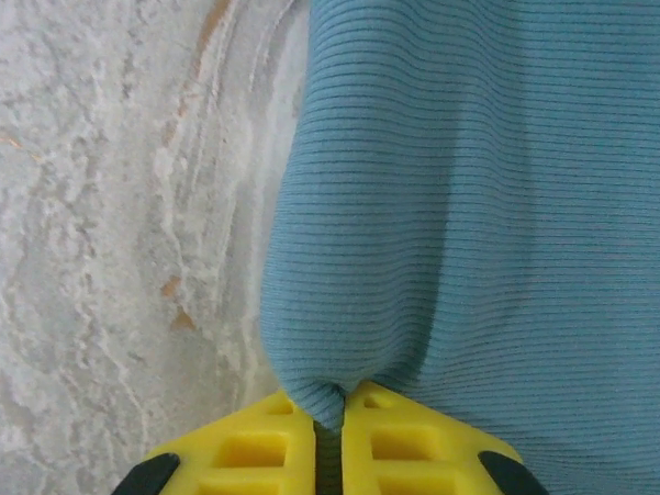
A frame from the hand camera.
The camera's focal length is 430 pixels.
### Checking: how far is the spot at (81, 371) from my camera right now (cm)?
8.4 cm

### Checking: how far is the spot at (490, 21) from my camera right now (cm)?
9.3 cm

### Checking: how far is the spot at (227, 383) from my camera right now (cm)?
9.2 cm

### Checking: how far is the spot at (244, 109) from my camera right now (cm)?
8.9 cm

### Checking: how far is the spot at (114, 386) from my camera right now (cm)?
8.5 cm

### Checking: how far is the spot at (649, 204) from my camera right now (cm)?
10.4 cm

